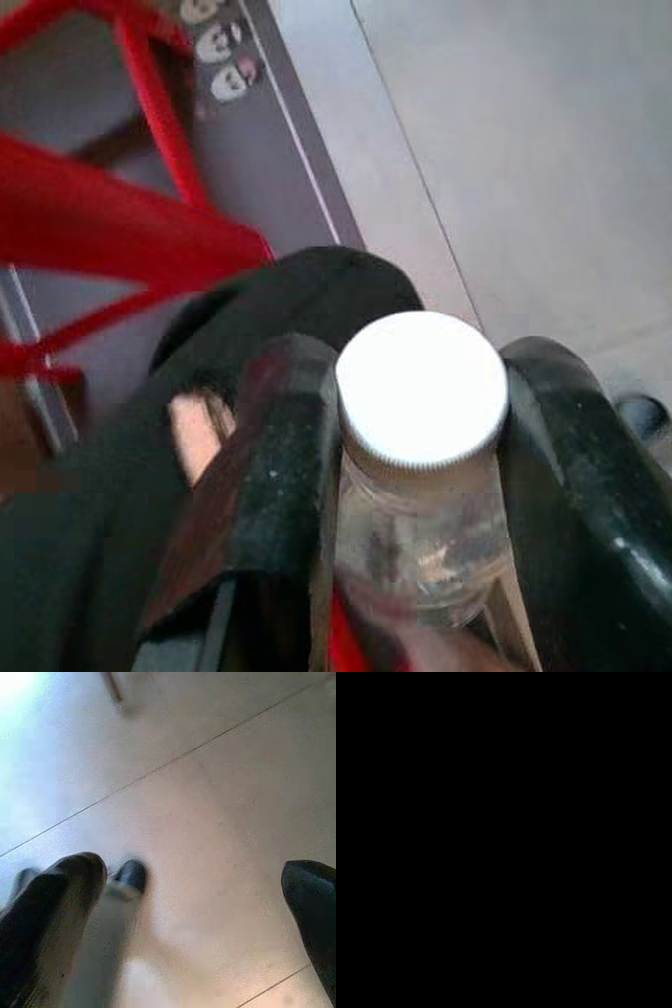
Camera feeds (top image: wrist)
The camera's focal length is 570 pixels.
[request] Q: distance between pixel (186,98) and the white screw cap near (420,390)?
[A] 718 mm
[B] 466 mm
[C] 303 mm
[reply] A
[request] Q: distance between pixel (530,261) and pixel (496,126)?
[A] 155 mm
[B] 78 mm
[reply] A
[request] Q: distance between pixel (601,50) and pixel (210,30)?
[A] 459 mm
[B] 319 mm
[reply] A
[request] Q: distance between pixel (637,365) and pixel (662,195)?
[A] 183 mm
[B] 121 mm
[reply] A
